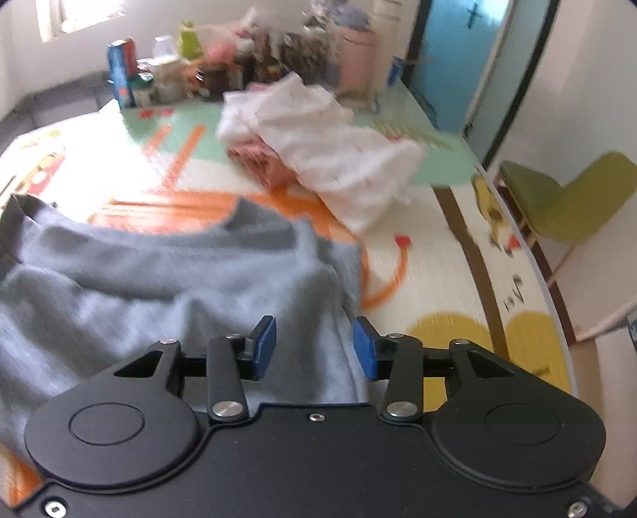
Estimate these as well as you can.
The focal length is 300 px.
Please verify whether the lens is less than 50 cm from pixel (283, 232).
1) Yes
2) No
1)
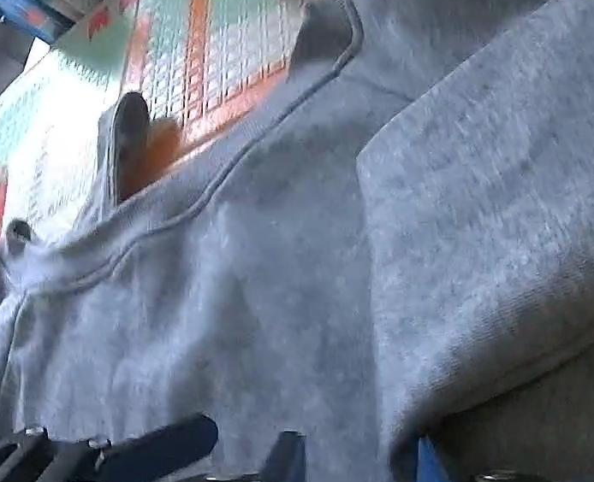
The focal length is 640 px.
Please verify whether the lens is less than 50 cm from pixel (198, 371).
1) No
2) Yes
2)
